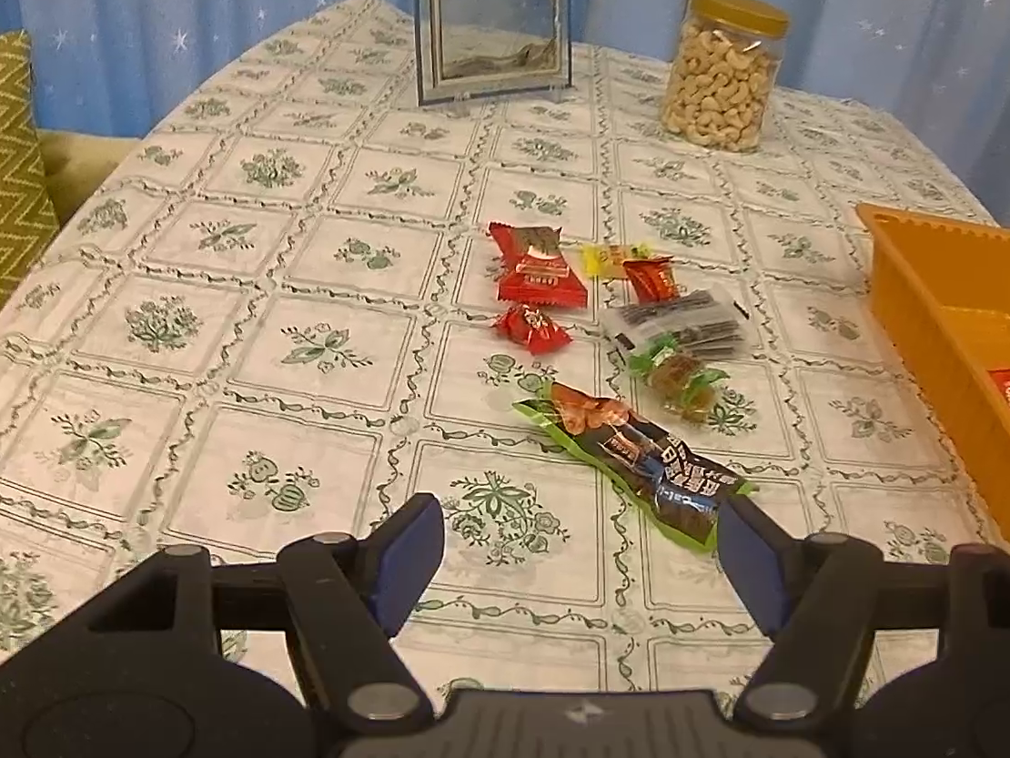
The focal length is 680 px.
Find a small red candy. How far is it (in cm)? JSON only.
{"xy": [533, 328], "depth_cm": 35.2}
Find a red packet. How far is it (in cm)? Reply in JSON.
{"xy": [538, 269], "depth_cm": 37.8}
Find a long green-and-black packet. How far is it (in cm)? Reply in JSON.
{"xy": [638, 459], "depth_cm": 29.4}
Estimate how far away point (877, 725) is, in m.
0.054
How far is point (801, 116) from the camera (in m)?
0.756
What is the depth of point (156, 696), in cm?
5.3
